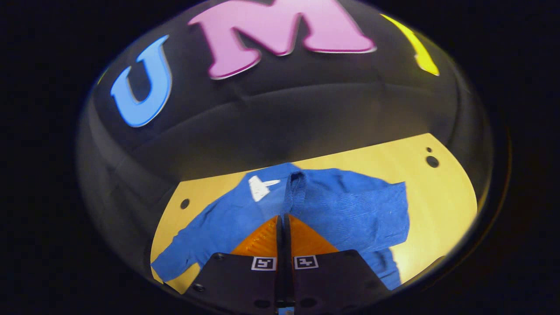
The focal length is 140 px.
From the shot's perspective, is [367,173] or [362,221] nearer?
[362,221]

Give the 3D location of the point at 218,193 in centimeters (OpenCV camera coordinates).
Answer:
(-21.8, 12.4, 43.5)

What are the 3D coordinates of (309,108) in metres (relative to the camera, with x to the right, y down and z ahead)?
(0.067, -0.146, 0.319)

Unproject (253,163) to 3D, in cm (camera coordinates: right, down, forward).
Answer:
(-9.6, 0.9, 46.5)

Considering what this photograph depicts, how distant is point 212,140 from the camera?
388 millimetres

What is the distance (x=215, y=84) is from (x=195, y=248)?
1.579 ft

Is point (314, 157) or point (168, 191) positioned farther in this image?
point (168, 191)

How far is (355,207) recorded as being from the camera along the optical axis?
22.5 centimetres

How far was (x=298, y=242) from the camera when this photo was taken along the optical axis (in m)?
0.090

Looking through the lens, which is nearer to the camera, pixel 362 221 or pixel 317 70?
pixel 362 221

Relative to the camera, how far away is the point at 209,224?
1.067ft

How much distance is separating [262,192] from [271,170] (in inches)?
3.33

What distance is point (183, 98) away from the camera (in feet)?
0.896

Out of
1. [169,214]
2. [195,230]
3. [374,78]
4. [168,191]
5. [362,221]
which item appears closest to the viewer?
[362,221]

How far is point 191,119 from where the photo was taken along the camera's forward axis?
12.85 inches

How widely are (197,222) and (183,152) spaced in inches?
10.91

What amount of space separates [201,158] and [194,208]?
0.203 meters

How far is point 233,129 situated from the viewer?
1.192 ft

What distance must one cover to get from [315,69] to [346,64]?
7.8 centimetres

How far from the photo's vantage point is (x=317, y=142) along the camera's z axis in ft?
1.311

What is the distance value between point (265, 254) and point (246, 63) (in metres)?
0.352

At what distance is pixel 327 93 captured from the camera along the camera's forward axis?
0.936 feet

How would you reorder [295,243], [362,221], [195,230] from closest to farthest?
[295,243] < [362,221] < [195,230]
